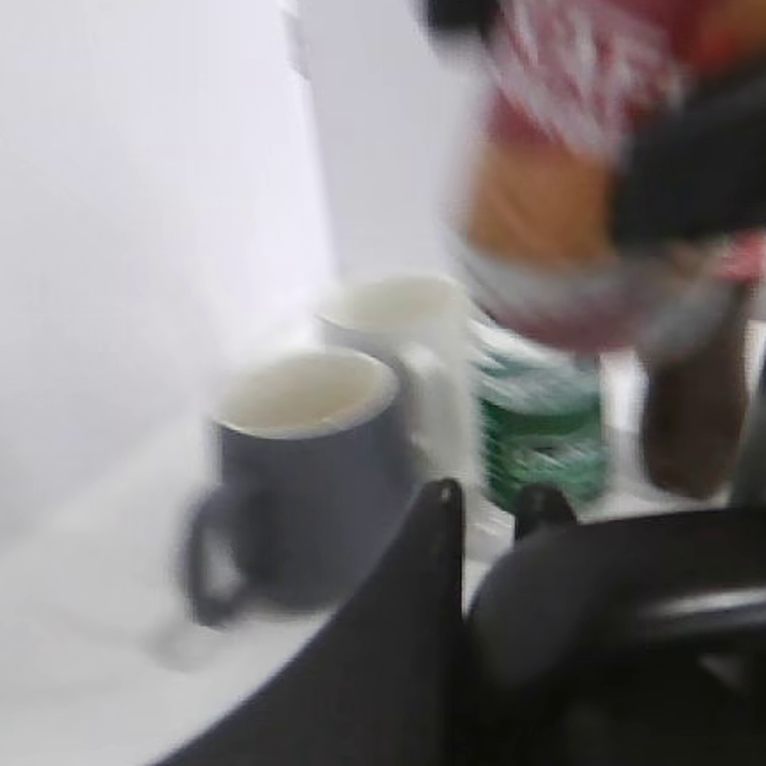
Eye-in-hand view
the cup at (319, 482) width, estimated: 0.093 meters.
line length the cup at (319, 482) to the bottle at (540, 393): 0.097 meters.
